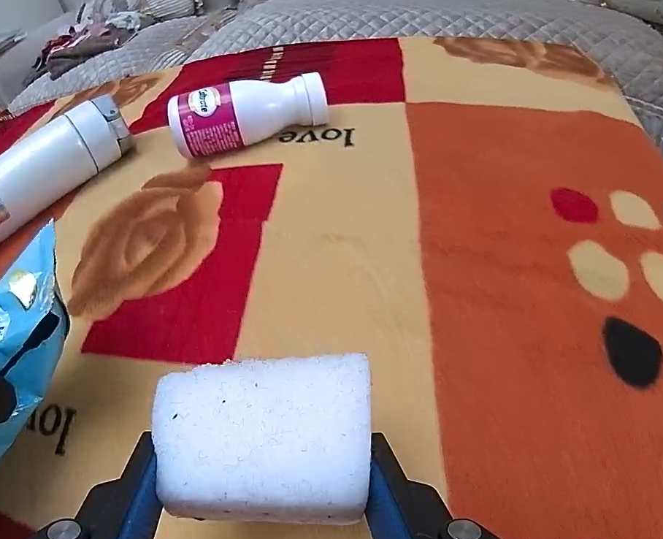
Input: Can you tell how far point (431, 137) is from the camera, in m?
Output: In this image, the depth of point (431, 137) is roughly 0.286 meters.
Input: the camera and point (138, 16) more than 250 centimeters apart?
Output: No
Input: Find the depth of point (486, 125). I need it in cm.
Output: From where the picture was taken, point (486, 125) is about 28.9 centimeters away.
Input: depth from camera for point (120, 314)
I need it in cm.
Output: From where the picture was taken, point (120, 314) is about 21.7 centimeters away.
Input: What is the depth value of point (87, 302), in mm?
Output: From where the picture was taken, point (87, 302) is about 230 millimeters away.
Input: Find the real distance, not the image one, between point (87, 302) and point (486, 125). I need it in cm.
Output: A straight line from point (87, 302) to point (486, 125) would be 27.9 centimeters long.
